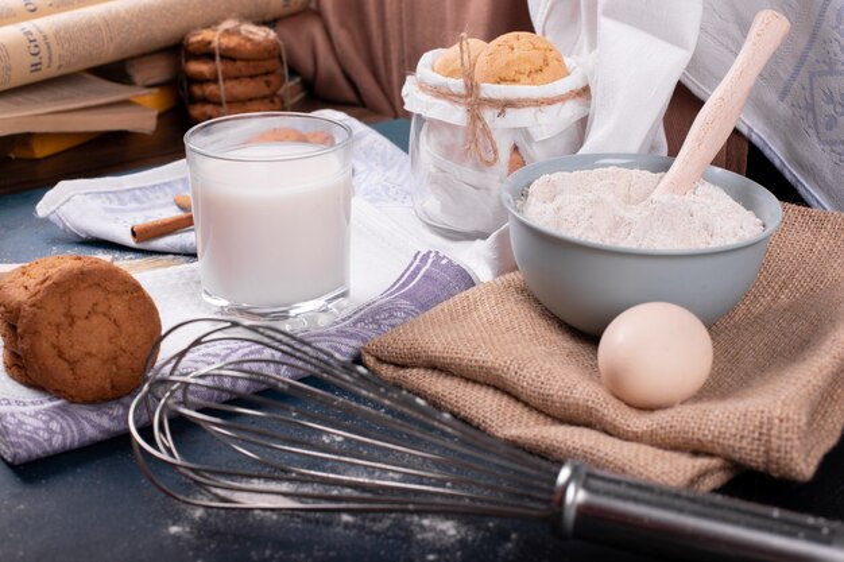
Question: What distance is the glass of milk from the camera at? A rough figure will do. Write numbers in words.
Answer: seventy-seven centimetres

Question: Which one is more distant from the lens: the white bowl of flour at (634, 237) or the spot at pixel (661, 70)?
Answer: the spot at pixel (661, 70)

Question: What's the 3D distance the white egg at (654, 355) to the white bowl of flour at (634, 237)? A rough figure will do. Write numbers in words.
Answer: seven centimetres

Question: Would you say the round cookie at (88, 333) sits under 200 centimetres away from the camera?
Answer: yes

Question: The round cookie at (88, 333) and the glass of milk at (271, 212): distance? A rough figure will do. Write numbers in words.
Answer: eleven centimetres

